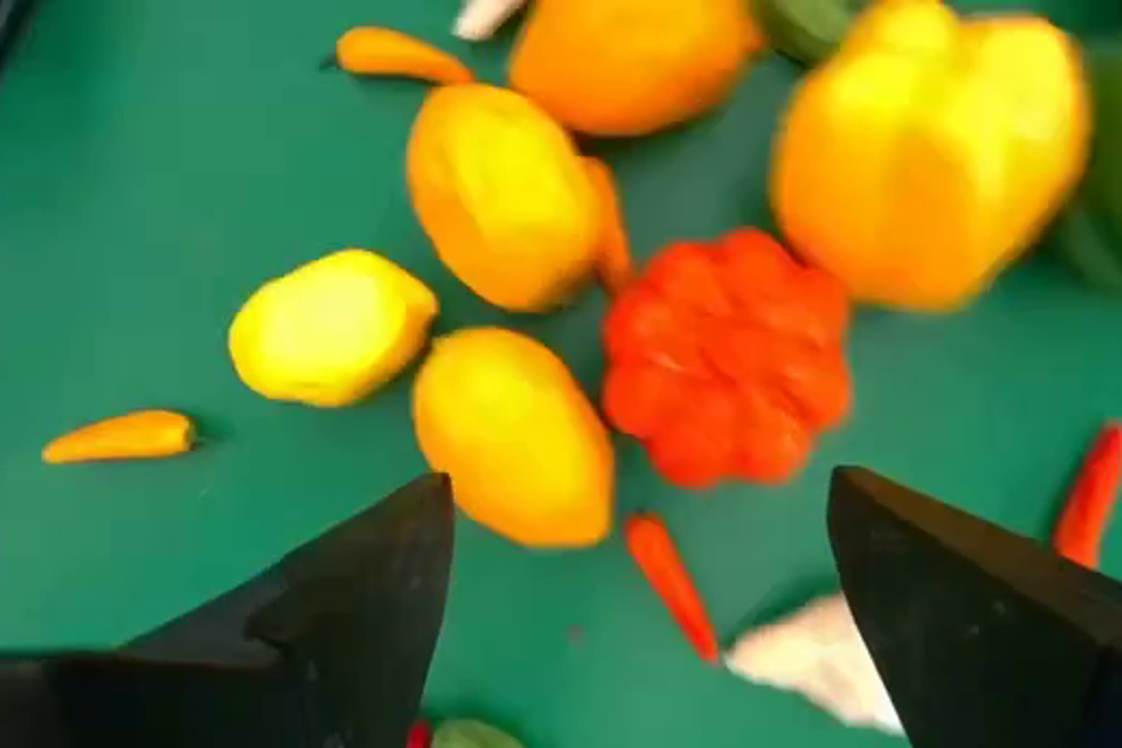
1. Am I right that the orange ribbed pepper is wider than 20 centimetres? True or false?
false
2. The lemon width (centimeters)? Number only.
6.2
